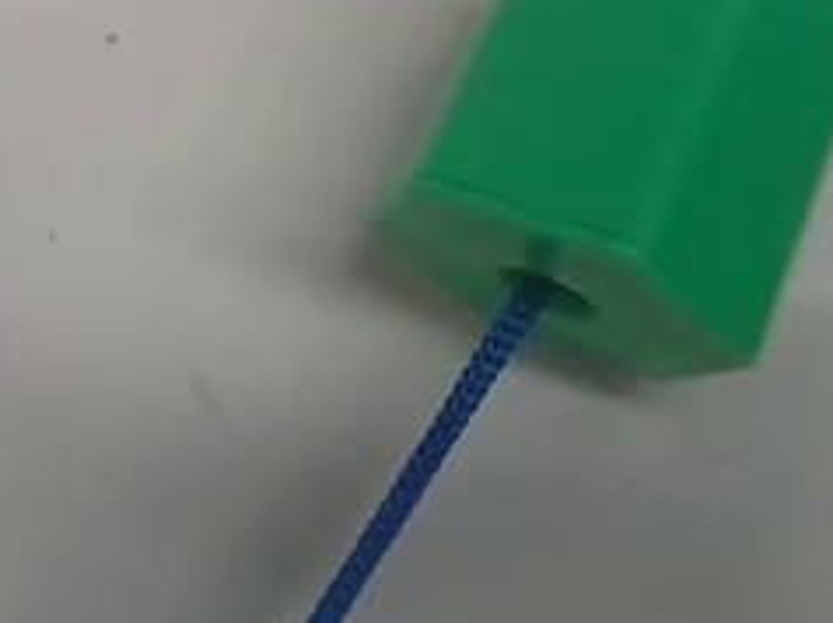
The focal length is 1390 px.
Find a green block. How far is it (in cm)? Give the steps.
Location: (645, 103)
Edge pixels: (469, 49), (812, 191)
Apparent size = √((812 - 469)² + (191 - 49)²) = 371 px
Physical size ≈ 2.7 cm
Depth = focal length · physical size / apparent size = 1390 · 2.7 / 371 = 10.1 cm
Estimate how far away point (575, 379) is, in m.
0.107
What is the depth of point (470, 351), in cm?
10.9
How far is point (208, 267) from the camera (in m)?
0.115
